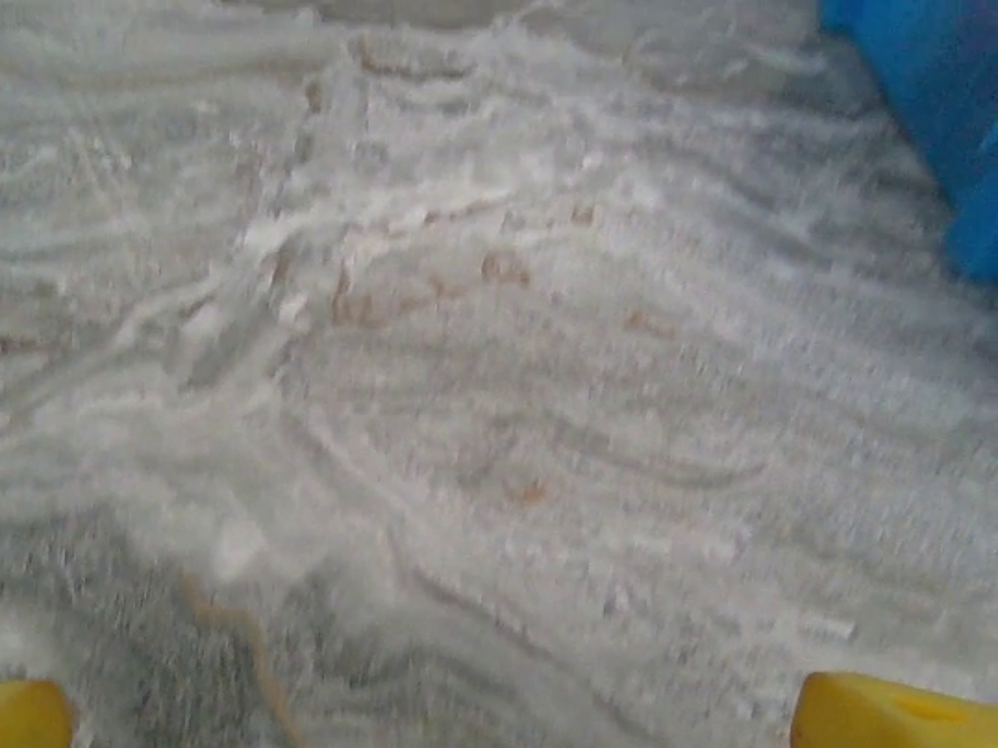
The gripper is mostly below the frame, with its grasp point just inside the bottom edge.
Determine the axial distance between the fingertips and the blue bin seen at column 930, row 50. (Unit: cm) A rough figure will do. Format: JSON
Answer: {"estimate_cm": 19}
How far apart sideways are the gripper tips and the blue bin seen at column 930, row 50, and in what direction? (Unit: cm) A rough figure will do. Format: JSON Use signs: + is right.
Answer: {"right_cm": 16}
